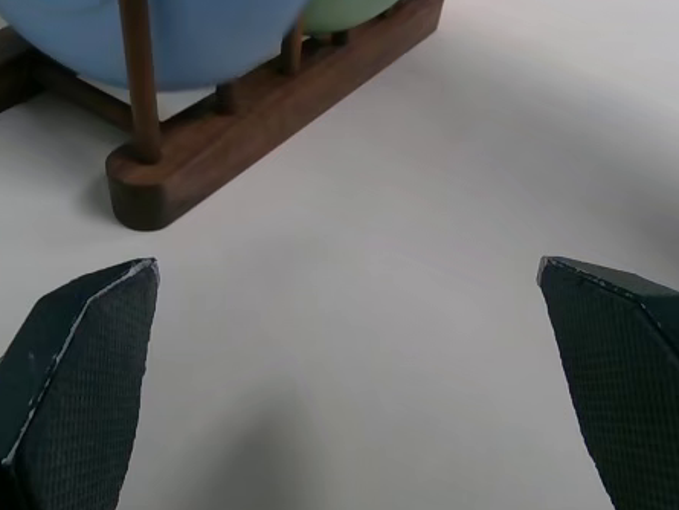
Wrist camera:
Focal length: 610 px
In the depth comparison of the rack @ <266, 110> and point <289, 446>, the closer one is point <289, 446>.
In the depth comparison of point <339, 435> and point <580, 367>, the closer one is point <580, 367>.
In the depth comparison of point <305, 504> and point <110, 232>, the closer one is point <305, 504>.
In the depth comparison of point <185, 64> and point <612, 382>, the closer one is point <612, 382>.
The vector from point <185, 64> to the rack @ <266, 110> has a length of 5.4 cm.
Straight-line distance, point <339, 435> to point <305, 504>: 2.0 cm.
